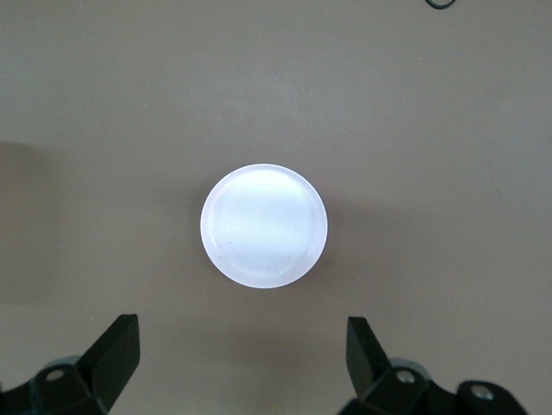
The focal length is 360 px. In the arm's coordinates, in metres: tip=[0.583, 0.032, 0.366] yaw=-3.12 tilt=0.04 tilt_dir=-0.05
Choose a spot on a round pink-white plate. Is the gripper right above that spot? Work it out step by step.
Round pink-white plate: at (264, 225)
Where the gripper would land: (271, 208)
Error right in the picture ~ -0.011 m
Error up in the picture ~ -0.025 m
Picture right, in the arm's axes = (cos(yaw), sin(yaw)) = (cos(-3.12), sin(-3.12)) = (-1.000, -0.022)
Picture up, in the arm's axes = (-sin(yaw), cos(yaw)) = (0.022, -1.000)
Move = error right * picture right + error up * picture up = -0.011 * (-1.000, -0.022) + (-0.025) * (0.022, -1.000) = (0.010, 0.025) m
Target = tip + move = (0.583, 0.032) + (0.010, 0.025) = (0.593, 0.057) m
Distance to move = sqrt(0.010**2 + 0.025**2) = 0.027 m
Lined up (within 0.02 m)? 0.027 >= 0.02, so no
